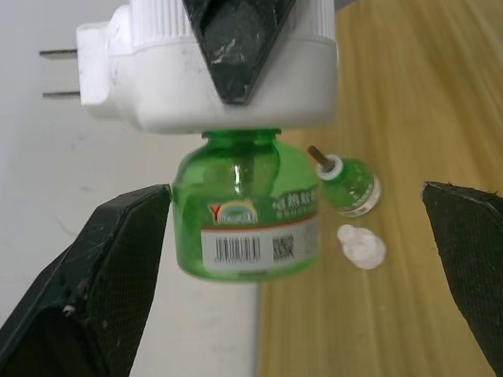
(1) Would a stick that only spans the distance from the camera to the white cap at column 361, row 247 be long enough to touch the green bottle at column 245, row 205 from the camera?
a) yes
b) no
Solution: a) yes
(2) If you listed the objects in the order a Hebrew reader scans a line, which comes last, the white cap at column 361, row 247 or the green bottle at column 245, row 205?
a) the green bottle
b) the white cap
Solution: a) the green bottle
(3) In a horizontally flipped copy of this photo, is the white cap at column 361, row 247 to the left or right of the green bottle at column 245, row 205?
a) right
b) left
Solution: b) left
